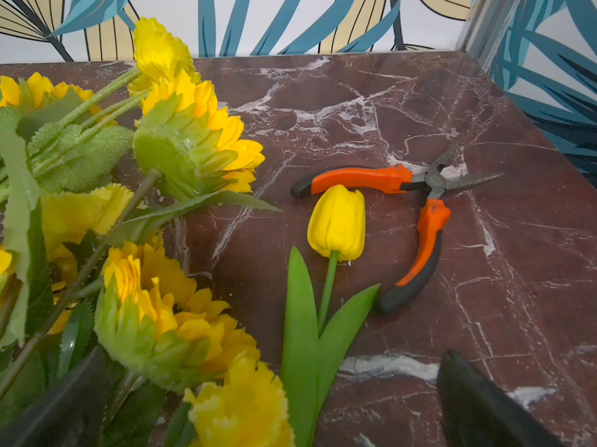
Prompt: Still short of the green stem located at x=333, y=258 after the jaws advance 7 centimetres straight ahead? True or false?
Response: True

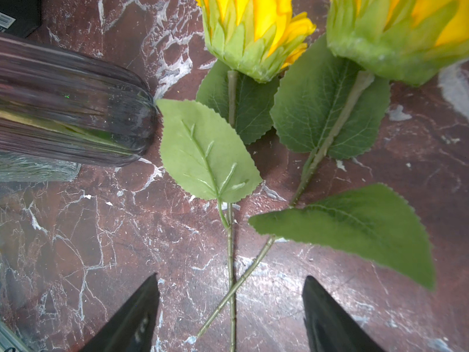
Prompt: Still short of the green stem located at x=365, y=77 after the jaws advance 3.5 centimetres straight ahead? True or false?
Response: True

